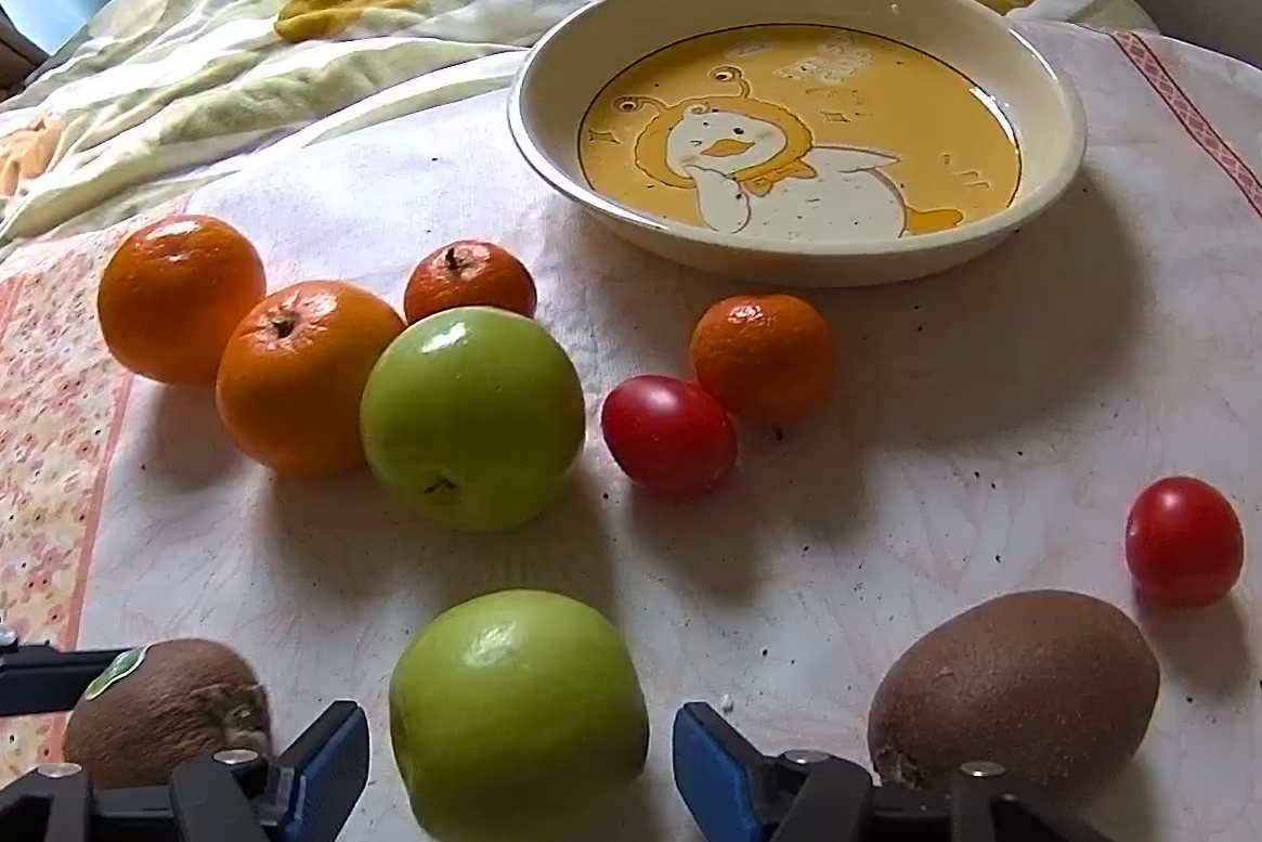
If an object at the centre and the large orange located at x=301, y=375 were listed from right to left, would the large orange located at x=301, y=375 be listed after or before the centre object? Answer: after
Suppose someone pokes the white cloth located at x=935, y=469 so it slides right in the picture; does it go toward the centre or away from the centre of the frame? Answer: away from the centre
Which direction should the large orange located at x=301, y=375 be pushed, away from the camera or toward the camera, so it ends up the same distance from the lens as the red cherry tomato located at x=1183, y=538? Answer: toward the camera
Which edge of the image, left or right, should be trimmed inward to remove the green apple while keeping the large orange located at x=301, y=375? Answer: right
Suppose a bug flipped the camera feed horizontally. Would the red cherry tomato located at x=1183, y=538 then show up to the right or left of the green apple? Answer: left
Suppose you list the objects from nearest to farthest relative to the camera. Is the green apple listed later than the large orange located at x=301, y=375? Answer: no
